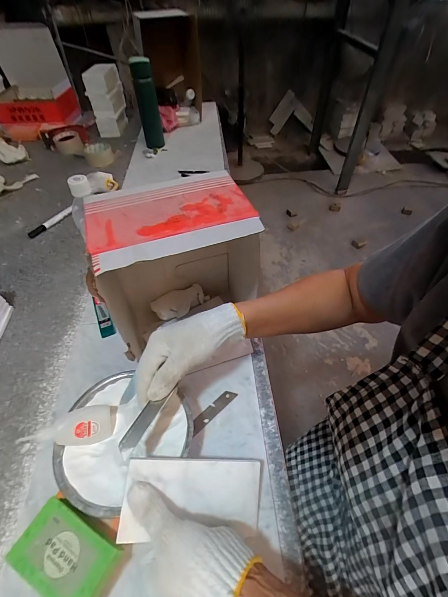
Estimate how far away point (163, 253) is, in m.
0.366
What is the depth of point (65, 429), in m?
0.342
